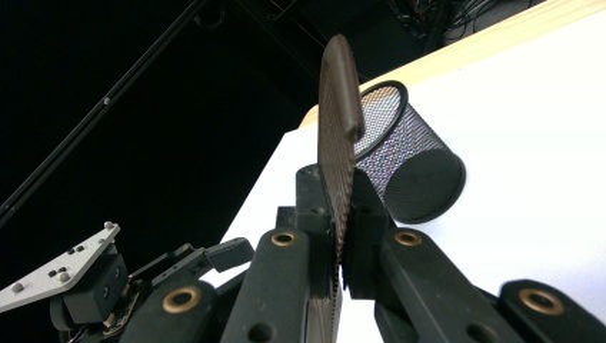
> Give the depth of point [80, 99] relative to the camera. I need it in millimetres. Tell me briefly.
Point [80, 99] has a depth from the camera of 1043 mm.
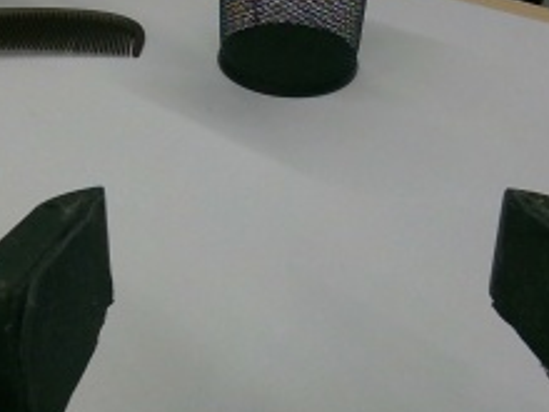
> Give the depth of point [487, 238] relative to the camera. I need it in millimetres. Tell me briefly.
Point [487, 238] has a depth from the camera of 224 mm.
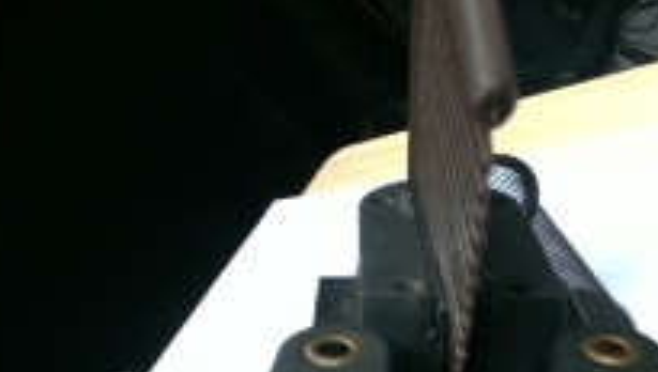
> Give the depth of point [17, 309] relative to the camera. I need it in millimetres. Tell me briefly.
Point [17, 309] has a depth from the camera of 1221 mm.
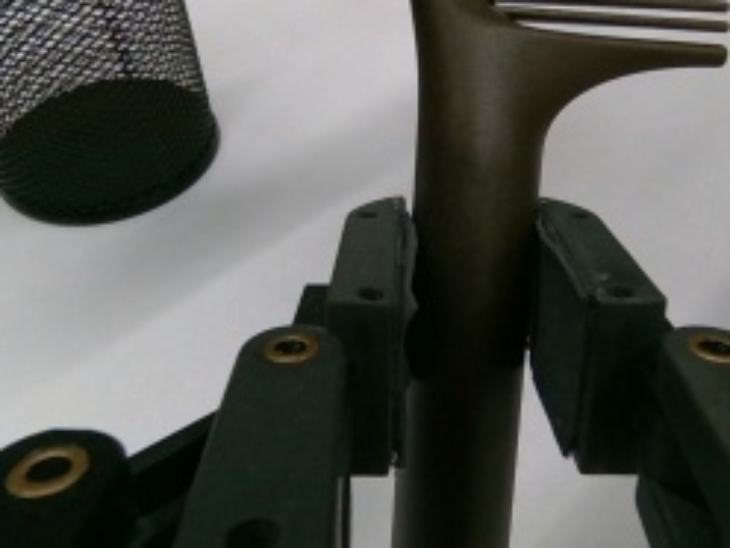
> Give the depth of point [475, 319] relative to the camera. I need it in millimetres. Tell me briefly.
Point [475, 319] has a depth from the camera of 93 mm.
